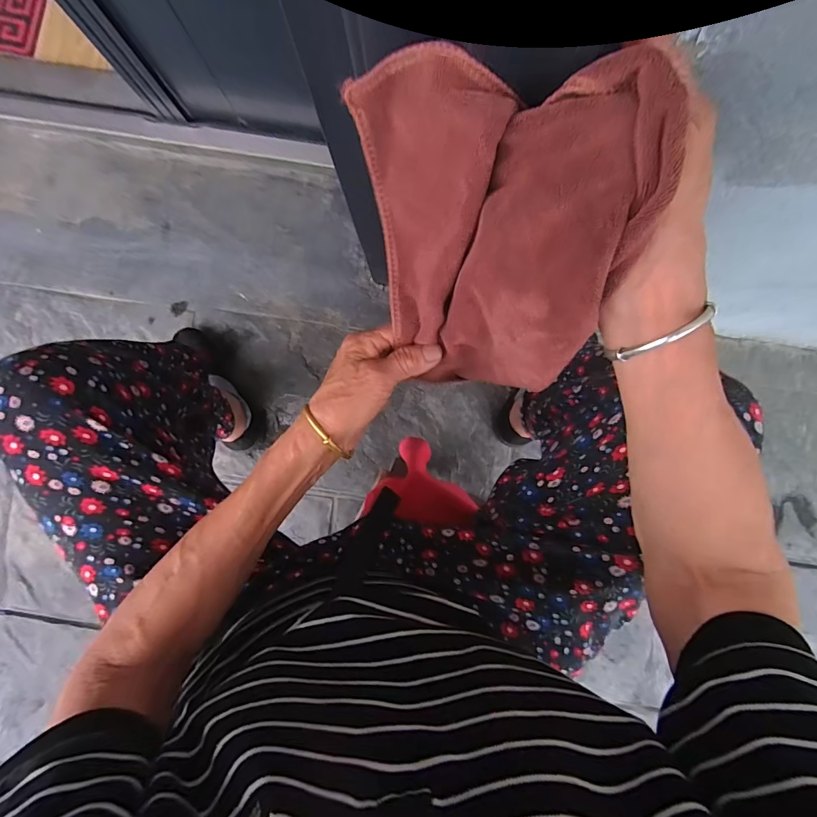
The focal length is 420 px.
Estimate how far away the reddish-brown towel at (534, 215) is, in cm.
26.9
